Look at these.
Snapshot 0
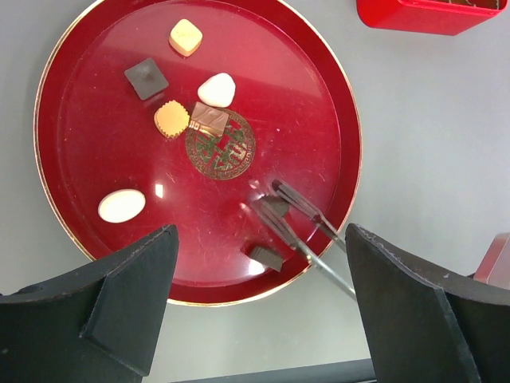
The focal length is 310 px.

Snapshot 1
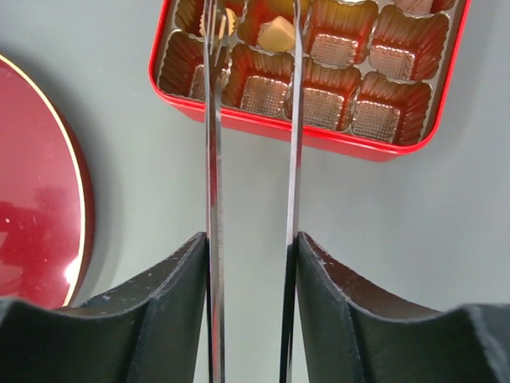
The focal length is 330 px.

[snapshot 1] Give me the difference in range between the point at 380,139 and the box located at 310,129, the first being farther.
roughly 4.4 cm

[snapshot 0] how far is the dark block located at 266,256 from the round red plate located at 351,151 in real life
roughly 15.0 cm

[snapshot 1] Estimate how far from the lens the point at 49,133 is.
roughly 27.9 cm

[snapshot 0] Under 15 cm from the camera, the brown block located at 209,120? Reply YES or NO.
NO

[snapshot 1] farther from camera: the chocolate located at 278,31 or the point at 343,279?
the chocolate located at 278,31

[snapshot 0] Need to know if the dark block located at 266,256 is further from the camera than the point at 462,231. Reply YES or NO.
NO

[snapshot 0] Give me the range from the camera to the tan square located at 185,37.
roughly 28.0 cm

